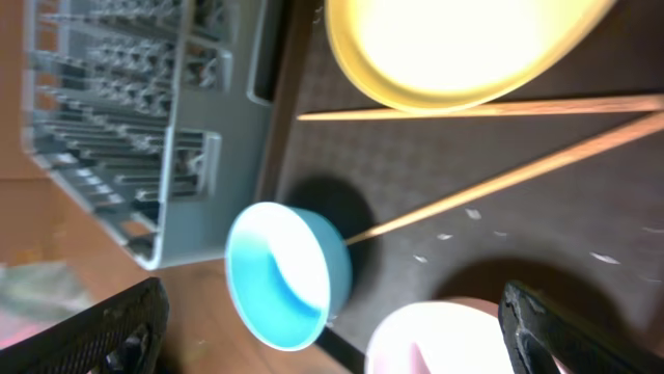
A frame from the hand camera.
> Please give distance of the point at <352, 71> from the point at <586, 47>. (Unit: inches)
5.6 in
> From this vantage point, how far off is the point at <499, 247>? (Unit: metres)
0.210 m
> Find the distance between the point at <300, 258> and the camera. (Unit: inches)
12.3 in
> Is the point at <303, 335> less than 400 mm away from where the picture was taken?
Yes
